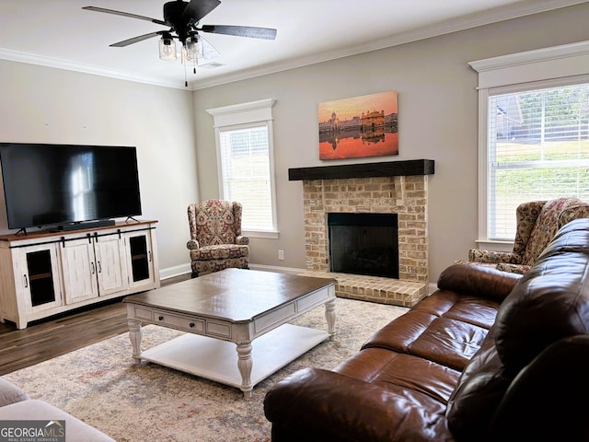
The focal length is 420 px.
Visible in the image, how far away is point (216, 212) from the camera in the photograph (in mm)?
5566

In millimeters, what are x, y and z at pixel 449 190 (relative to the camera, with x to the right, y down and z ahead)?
(1563, -311, 4219)

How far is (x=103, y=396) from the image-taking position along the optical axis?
2.56 meters

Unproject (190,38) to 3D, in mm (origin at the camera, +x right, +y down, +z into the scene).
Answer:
(-725, -1267, 2904)

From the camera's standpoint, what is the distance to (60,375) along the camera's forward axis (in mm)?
2889

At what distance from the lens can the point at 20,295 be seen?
3906 millimetres

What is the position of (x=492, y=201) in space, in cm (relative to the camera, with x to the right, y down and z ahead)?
(190, -19, 402)

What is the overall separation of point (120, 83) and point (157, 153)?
0.99 m

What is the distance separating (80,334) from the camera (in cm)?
372

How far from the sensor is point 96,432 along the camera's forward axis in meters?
1.35

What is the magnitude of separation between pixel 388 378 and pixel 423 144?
321 cm

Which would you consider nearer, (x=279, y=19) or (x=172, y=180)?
(x=279, y=19)

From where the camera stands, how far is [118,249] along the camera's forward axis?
4.71 m

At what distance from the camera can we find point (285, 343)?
3.06m

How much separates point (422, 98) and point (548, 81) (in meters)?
1.11

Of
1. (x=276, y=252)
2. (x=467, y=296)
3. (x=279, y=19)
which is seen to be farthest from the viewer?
(x=276, y=252)

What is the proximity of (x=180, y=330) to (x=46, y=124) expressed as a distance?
10.7 ft

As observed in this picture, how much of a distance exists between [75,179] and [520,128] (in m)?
4.49

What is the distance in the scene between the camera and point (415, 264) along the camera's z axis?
439 cm

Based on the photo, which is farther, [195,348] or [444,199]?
[444,199]

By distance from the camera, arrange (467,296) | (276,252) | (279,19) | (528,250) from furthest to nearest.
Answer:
(276,252)
(279,19)
(528,250)
(467,296)

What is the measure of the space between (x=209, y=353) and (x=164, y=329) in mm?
927

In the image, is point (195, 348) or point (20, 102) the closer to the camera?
point (195, 348)
